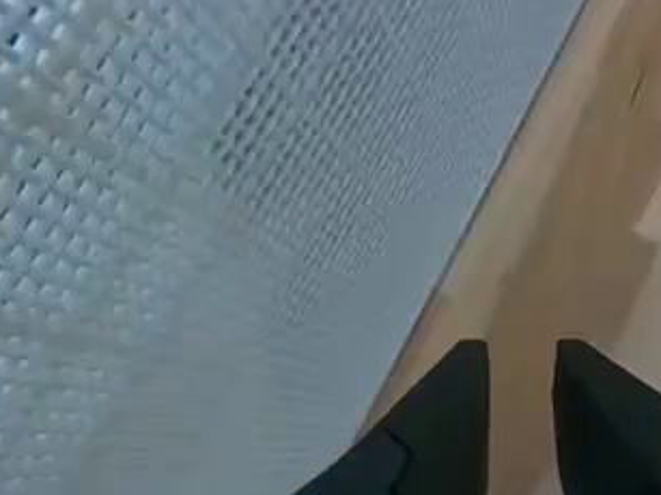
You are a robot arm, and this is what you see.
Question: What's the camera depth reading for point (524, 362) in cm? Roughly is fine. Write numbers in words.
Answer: twenty-three centimetres

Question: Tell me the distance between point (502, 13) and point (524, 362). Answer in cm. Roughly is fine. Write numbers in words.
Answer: twelve centimetres

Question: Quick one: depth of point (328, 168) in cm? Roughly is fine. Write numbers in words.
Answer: seventeen centimetres

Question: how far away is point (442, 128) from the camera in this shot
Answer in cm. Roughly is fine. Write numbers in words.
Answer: twenty-one centimetres

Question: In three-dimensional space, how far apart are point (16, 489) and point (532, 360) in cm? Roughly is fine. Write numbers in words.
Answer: sixteen centimetres

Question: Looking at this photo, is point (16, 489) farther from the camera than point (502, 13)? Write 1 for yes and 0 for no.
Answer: 0

